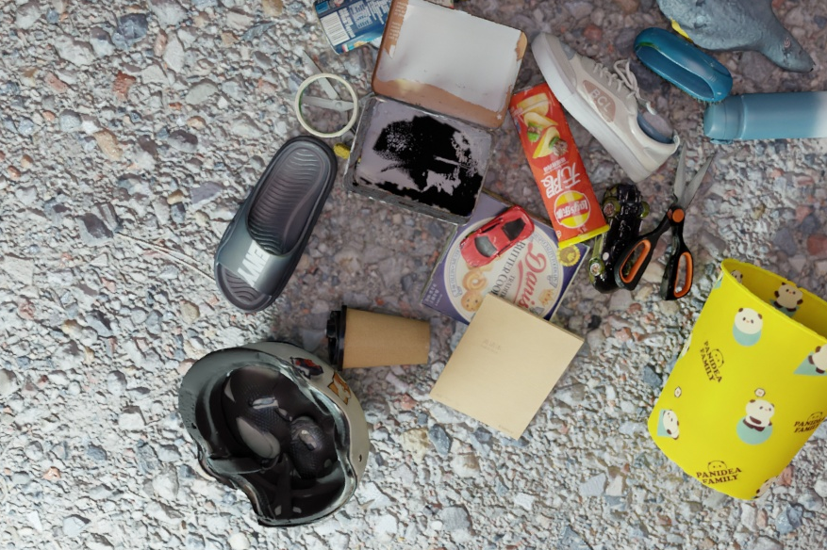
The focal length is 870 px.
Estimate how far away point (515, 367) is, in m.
1.224
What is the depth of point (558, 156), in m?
1.113
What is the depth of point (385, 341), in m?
1.171
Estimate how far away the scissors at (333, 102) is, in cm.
117.8
